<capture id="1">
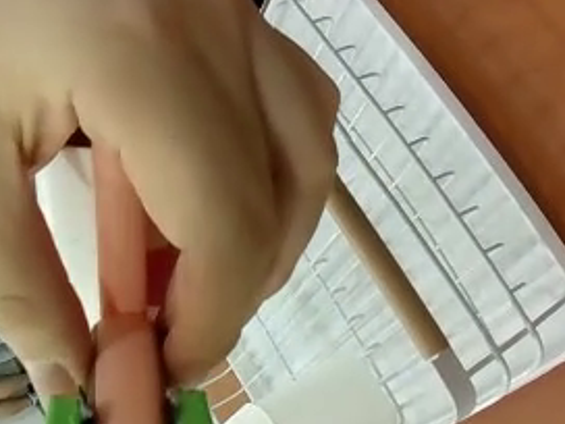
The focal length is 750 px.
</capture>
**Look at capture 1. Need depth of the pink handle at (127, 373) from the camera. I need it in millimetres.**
approx. 148 mm

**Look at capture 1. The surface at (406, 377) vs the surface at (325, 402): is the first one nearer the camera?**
no

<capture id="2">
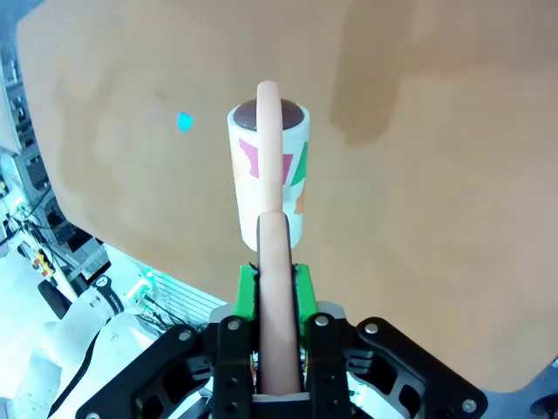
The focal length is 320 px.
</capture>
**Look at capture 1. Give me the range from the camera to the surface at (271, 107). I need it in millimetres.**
approx. 183 mm

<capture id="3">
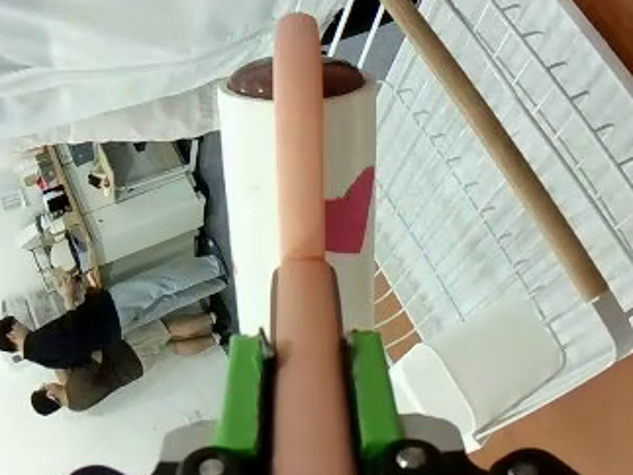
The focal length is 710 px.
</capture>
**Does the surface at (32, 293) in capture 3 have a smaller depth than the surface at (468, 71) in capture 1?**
no

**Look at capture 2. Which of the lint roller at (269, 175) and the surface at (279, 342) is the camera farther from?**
the lint roller at (269, 175)

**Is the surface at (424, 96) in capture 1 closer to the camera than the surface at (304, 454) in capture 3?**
no

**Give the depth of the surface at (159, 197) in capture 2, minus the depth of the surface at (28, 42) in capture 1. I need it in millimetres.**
338 mm

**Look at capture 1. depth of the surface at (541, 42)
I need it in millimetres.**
approx. 400 mm

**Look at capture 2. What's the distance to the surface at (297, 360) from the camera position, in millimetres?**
approx. 107 mm

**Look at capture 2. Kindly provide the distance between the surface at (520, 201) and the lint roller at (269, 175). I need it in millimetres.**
approx. 252 mm

